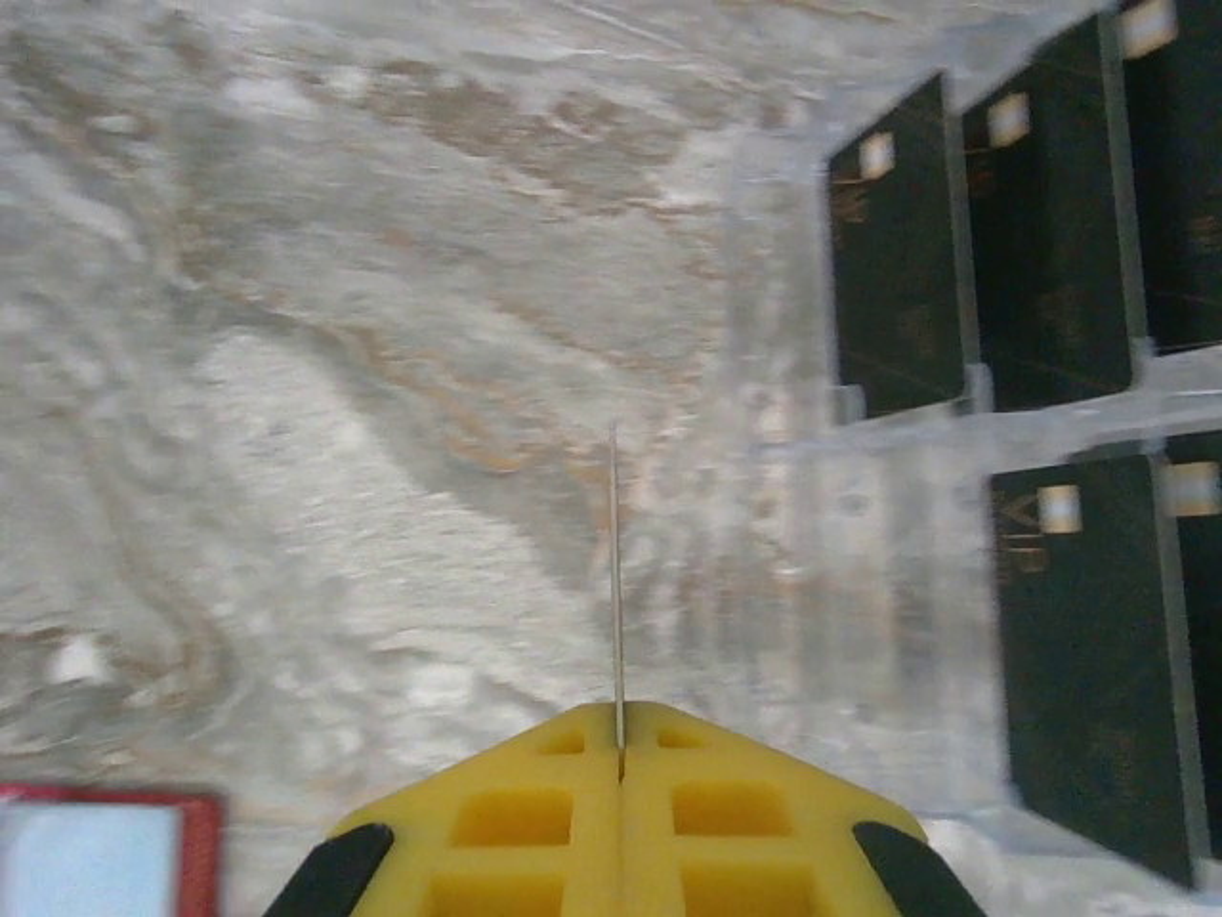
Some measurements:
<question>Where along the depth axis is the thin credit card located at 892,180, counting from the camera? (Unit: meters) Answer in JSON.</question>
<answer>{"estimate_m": 0.201}</answer>
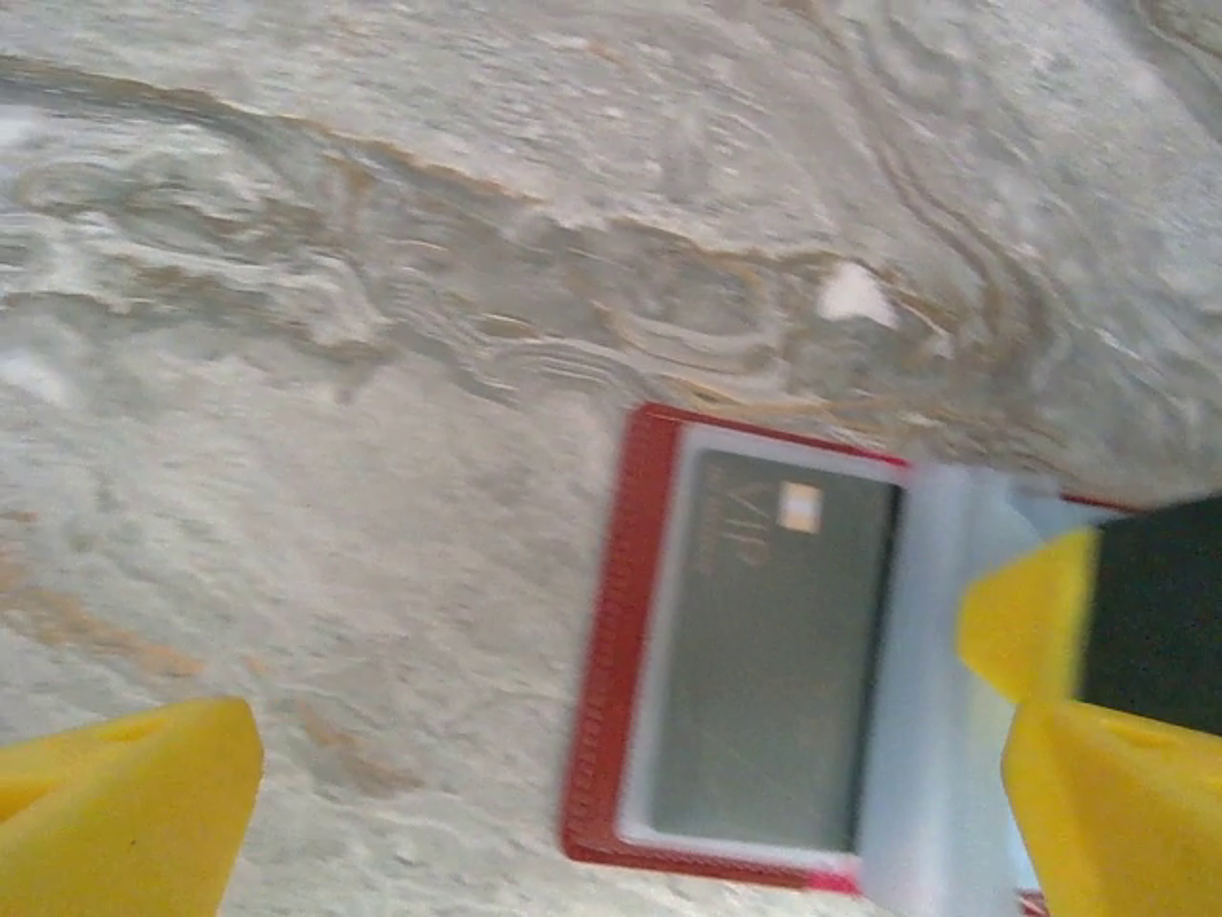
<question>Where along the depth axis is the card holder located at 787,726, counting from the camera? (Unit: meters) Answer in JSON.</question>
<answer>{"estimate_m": 0.177}</answer>
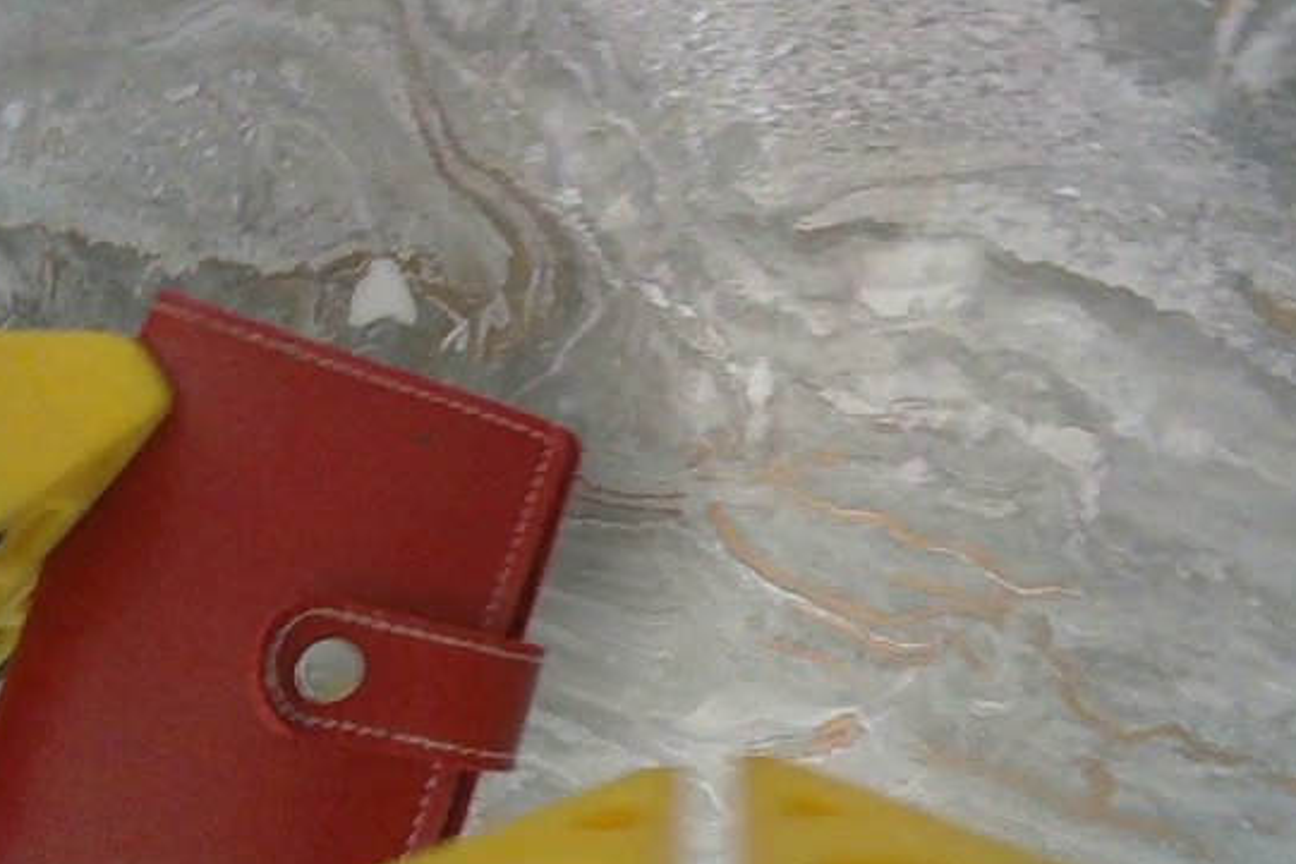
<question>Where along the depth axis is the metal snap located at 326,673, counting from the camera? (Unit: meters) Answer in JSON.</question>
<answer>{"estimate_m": 0.150}</answer>
